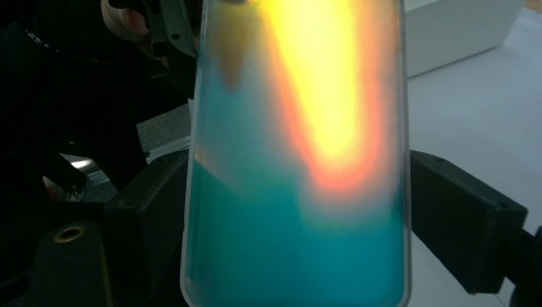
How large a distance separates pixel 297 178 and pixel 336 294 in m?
0.03

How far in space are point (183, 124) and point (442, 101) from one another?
1.41 meters

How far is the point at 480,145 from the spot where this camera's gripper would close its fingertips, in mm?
249

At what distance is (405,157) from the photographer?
3.27 inches

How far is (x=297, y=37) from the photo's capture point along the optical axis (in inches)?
3.41

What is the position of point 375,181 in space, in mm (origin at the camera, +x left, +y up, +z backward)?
(-31, -8, -81)

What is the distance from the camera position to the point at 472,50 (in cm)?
33.6

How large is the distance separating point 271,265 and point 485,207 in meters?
0.05

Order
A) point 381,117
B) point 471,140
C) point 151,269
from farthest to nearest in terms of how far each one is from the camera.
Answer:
point 471,140 → point 381,117 → point 151,269

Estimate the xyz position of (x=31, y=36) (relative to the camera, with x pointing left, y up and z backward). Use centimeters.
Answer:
(24.8, 12.1, -28.7)

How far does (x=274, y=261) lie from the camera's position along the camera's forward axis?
78 millimetres

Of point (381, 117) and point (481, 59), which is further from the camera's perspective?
point (481, 59)

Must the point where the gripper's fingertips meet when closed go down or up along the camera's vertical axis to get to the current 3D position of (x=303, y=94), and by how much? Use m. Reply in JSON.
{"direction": "up", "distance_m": 0.024}

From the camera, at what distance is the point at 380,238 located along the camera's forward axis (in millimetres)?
79

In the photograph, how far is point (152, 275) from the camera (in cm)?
6.3

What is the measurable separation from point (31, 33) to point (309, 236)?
0.36 metres

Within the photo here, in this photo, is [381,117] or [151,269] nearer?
[151,269]

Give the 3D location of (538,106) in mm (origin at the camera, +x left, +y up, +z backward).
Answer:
(-272, 47, -280)

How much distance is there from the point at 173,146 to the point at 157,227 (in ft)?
4.81

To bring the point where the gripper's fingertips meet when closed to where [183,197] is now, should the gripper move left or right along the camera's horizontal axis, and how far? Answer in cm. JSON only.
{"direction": "left", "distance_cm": 3.4}

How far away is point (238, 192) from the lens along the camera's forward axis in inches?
3.18

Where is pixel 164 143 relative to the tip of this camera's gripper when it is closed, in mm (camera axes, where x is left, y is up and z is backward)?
(576, 56, -1368)

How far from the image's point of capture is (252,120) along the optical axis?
8.3cm

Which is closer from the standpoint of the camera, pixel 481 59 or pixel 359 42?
pixel 359 42

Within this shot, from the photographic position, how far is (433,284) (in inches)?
7.95

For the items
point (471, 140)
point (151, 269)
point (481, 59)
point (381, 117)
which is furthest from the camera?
point (481, 59)
